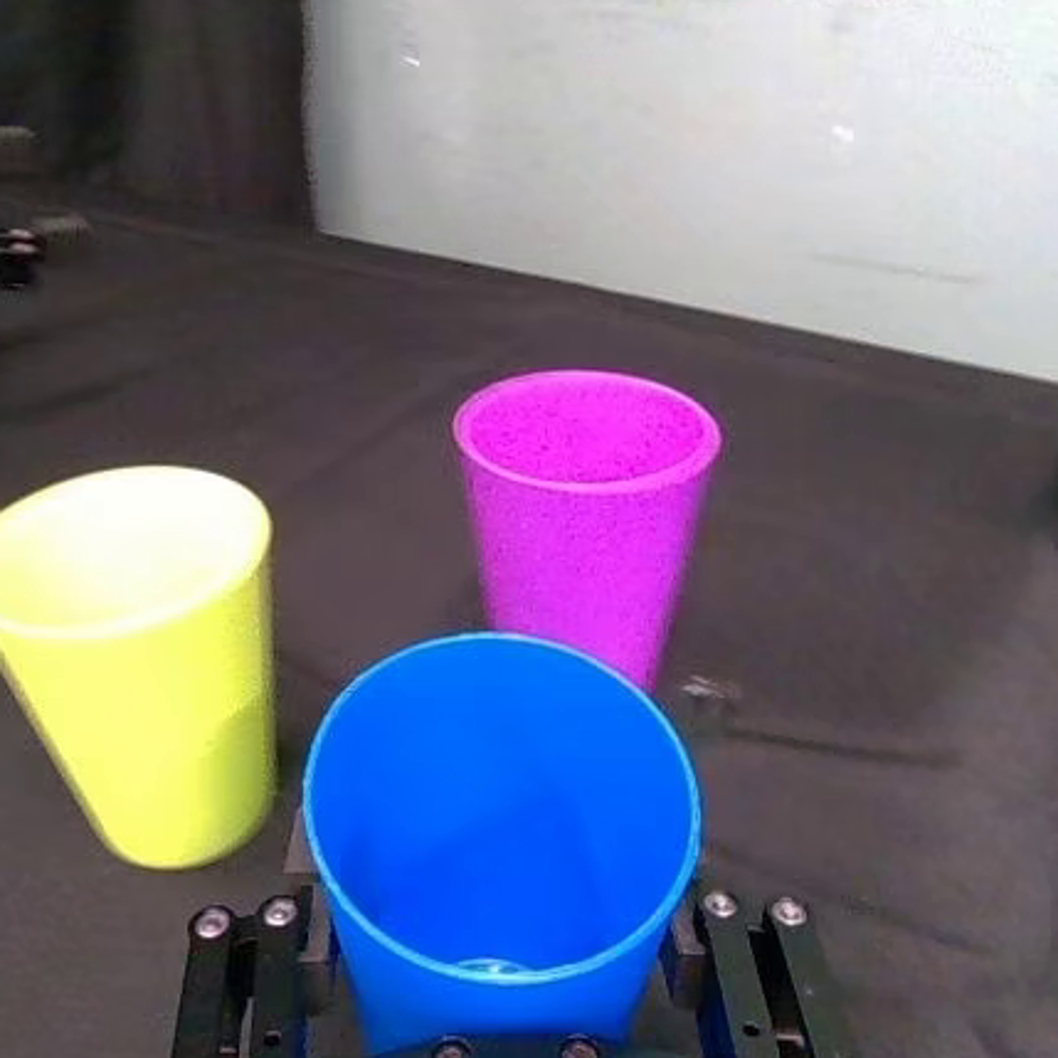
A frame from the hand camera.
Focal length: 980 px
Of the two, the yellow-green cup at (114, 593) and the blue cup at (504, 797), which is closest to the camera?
The blue cup
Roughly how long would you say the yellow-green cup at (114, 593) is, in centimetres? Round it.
Roughly 9 cm
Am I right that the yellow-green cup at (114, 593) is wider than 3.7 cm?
Yep
